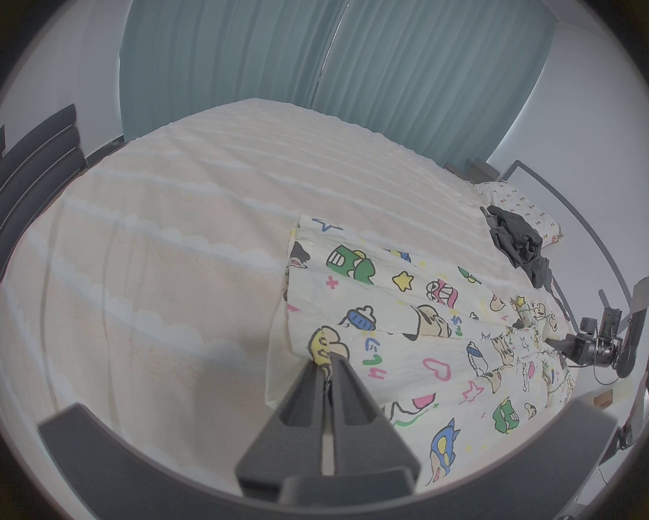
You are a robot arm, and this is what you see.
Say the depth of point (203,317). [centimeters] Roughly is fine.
10
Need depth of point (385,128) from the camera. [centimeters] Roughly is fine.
112
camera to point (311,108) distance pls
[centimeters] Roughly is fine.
101
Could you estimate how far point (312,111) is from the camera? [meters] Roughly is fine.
0.82
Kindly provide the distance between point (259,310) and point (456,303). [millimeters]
203
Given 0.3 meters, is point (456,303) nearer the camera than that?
Yes
